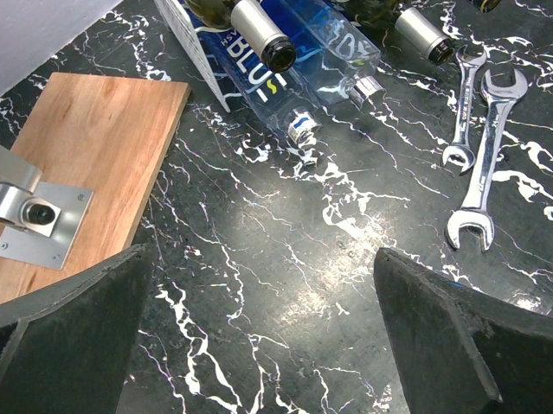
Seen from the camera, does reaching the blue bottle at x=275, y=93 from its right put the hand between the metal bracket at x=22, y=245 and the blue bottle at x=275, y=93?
No
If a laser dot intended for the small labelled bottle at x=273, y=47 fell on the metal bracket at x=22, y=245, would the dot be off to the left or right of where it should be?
Left
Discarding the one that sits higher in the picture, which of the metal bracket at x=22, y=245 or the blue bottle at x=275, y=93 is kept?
The metal bracket
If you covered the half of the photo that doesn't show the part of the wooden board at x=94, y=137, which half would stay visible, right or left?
Left
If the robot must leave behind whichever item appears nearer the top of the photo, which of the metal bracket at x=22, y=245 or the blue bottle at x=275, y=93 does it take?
The metal bracket
